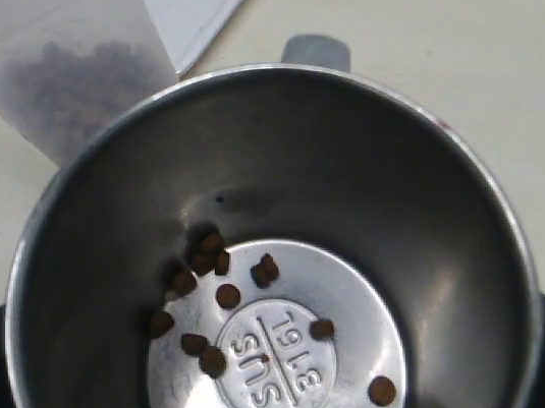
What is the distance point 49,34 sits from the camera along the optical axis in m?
0.153

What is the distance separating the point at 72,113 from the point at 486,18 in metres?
0.232

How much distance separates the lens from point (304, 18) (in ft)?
1.013

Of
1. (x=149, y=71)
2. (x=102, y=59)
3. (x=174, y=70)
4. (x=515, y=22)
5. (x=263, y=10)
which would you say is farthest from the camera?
(x=263, y=10)

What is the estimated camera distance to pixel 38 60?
0.519ft

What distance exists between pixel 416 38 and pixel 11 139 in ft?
0.815

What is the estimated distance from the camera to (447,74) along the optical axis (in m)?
0.272

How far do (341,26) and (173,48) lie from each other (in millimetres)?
105

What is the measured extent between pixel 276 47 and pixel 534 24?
143 millimetres

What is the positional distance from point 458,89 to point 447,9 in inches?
2.35

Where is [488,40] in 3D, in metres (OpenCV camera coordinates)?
(0.119, -0.091, 0.278)

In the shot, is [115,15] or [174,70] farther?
[174,70]

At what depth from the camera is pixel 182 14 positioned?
32.2cm

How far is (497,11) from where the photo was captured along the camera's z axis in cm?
28.7

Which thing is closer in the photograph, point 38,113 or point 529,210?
point 38,113

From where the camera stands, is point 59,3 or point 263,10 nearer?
point 59,3

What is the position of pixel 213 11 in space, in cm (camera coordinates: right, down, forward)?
(-3.8, -12.5, 31.9)

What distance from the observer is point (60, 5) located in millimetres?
148

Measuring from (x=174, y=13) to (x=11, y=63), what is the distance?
0.188 m

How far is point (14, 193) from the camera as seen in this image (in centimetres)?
28.3

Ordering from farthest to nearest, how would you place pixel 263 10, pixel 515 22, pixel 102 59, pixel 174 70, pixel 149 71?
pixel 263 10
pixel 515 22
pixel 174 70
pixel 149 71
pixel 102 59

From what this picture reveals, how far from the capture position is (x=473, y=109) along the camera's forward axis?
26.0 cm

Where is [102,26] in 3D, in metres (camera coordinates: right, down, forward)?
(-0.057, -0.059, 0.164)
